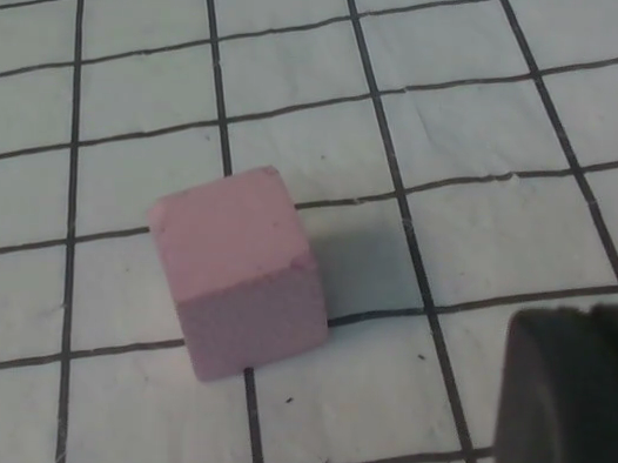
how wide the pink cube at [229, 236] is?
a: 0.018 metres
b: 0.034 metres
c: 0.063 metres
b
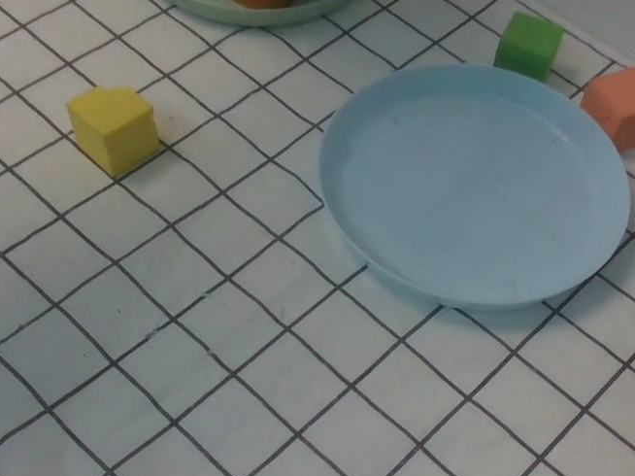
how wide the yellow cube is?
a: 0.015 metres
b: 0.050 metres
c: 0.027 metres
b
